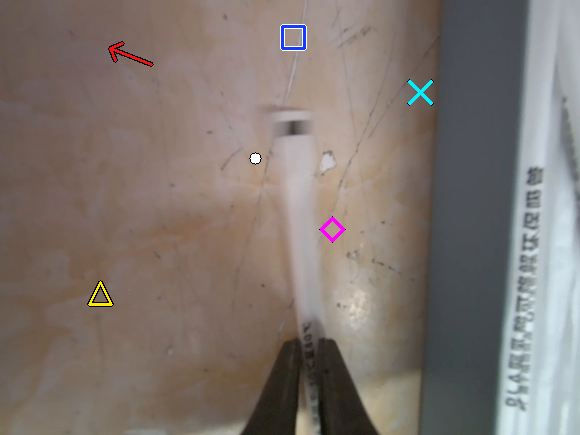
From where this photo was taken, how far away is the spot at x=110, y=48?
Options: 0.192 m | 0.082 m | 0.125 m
0.082 m
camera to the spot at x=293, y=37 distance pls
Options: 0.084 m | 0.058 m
0.084 m
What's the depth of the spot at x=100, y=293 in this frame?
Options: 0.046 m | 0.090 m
0.090 m
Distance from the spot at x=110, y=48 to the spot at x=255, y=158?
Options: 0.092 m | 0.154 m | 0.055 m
0.055 m
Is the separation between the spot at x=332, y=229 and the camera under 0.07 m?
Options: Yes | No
No
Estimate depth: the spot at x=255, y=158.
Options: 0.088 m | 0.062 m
0.088 m
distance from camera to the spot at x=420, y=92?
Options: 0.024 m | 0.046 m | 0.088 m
0.088 m
